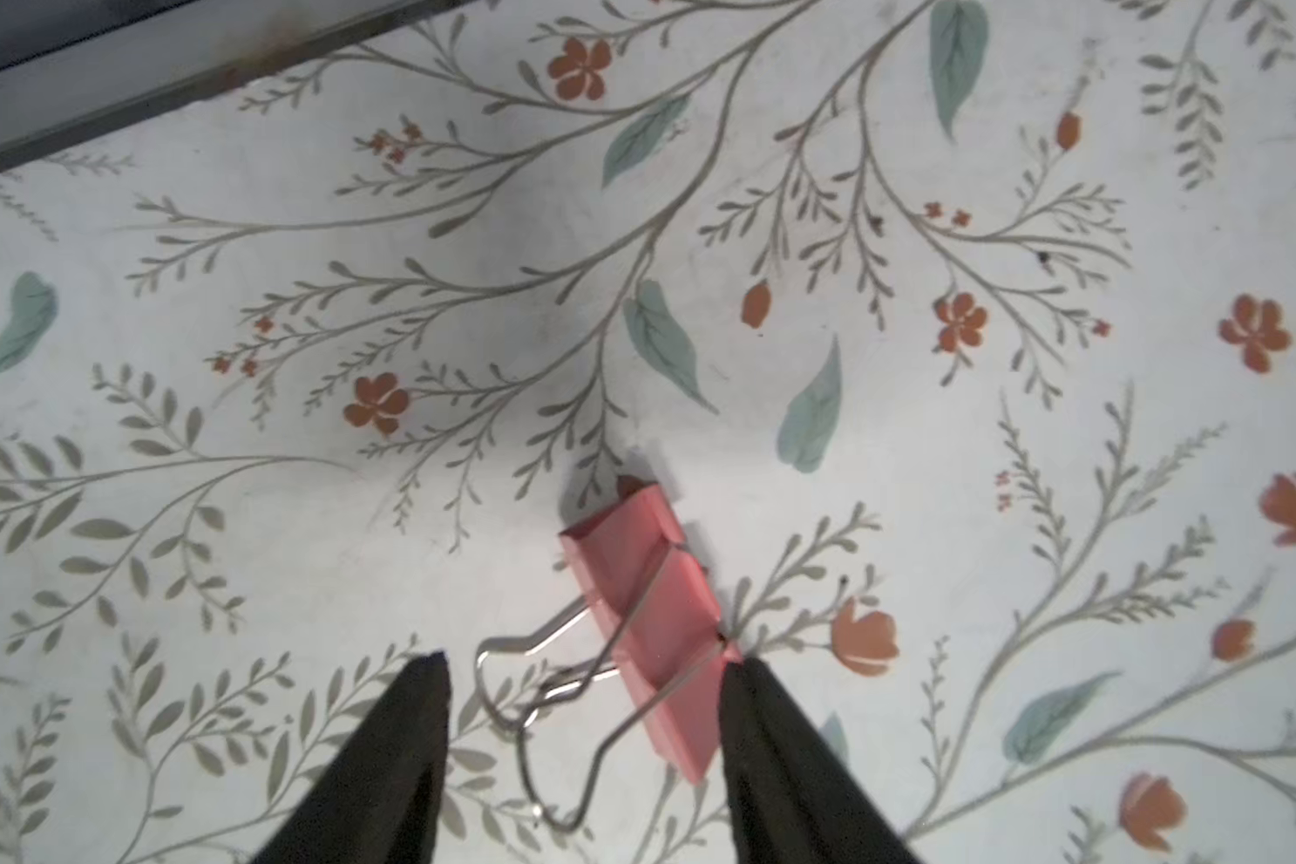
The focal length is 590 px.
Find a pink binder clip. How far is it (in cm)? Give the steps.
Position in the image: (648, 595)
Opposite edges: (493, 721), (720, 611)
Span in the image = √((720 - 493)² + (721 - 611)²) = 252 px
Actual span ≈ 5.8 cm
Distance = focal length × actual span / span in the image = 590 × 5.8 / 252 = 13.6 cm
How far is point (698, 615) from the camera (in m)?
0.134
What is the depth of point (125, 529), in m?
0.140
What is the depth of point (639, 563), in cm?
13.3
